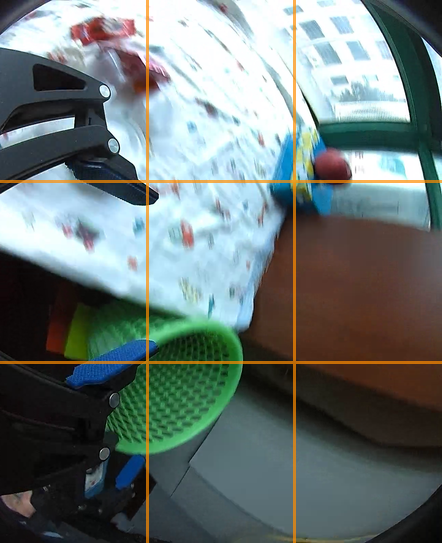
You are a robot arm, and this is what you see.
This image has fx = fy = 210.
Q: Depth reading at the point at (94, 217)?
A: 0.204 meters or so.
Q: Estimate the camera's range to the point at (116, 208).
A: The depth is 0.220 meters.
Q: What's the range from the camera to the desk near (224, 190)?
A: 0.330 meters, roughly.
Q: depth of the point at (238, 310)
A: 0.378 meters or so.
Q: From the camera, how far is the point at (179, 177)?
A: Around 0.272 meters.
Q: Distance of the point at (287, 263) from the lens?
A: The depth is 0.402 meters.
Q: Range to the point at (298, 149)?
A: Roughly 0.383 meters from the viewpoint.
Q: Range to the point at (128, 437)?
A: I'd say 0.243 meters.
